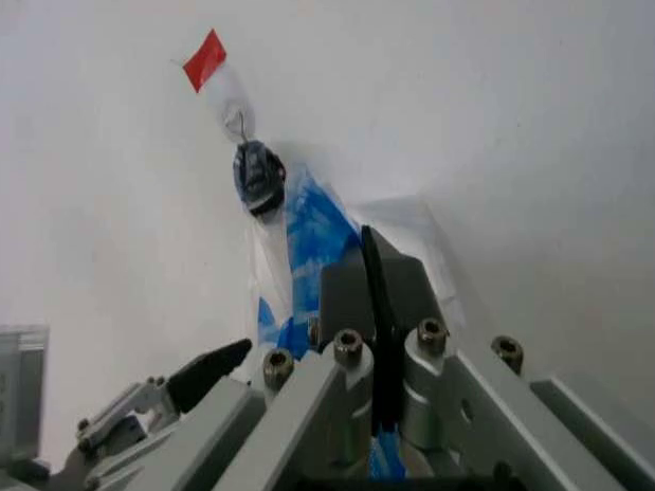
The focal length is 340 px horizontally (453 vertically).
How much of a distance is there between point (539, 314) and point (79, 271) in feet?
1.953

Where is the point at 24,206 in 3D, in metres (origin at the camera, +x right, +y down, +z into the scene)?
(-0.434, -0.041, 0.487)

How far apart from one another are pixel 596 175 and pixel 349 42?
0.239m

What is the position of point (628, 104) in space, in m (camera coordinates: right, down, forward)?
(0.251, -0.088, 0.284)

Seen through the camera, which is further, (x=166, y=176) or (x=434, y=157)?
(x=166, y=176)

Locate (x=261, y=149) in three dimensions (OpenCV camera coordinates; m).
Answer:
(-0.068, -0.074, 0.355)

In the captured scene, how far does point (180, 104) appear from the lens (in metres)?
0.382

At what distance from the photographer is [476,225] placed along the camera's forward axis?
33.7cm

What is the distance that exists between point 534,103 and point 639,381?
23.7 cm

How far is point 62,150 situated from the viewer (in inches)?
17.38

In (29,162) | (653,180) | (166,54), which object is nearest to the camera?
(653,180)

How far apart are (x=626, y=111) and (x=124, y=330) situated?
0.624m

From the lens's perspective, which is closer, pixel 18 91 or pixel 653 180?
pixel 653 180

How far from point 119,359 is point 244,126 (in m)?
0.365

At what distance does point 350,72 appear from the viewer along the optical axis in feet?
1.078

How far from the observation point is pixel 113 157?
42.4 cm

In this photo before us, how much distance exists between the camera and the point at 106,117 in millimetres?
411

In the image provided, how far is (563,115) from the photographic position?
0.975ft

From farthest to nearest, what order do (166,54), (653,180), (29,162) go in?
(29,162) → (166,54) → (653,180)

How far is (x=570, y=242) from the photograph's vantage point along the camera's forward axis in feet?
1.052

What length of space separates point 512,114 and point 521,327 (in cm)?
16.2

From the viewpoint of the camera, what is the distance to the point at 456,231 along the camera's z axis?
13.49 inches

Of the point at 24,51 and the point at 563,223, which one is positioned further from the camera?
the point at 24,51
